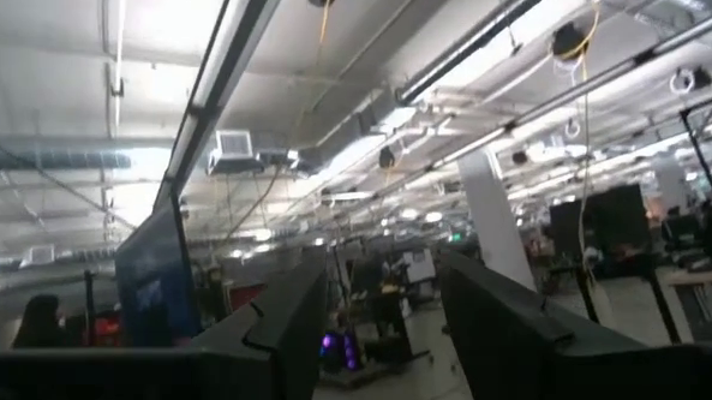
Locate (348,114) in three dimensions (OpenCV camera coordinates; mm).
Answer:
(-82, -926, 4234)

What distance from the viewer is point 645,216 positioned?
8.667ft

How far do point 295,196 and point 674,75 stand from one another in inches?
180.01

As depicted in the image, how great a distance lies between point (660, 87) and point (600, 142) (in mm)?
864

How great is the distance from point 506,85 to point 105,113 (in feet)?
12.54

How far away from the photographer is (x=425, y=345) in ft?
16.80

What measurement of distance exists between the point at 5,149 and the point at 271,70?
2425mm

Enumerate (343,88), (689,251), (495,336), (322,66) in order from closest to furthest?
(495,336), (689,251), (322,66), (343,88)

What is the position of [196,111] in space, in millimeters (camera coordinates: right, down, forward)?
(-999, -555, 2397)

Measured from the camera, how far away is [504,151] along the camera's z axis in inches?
206.90

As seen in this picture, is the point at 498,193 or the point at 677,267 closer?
the point at 677,267

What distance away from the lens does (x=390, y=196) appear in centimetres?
550.5

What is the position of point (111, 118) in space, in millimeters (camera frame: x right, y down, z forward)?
(-2182, -727, 3379)

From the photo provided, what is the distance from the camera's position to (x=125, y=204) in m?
4.58

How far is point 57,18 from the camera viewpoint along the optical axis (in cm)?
235.0

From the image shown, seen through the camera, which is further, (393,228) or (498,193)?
(393,228)

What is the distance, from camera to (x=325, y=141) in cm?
472.5

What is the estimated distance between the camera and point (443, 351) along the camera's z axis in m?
4.90

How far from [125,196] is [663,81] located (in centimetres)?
625.6

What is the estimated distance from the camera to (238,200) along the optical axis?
5199 mm

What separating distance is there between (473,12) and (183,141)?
7.899 feet

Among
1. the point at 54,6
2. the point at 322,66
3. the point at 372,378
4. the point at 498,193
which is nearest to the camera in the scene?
the point at 54,6

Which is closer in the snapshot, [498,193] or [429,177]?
[498,193]
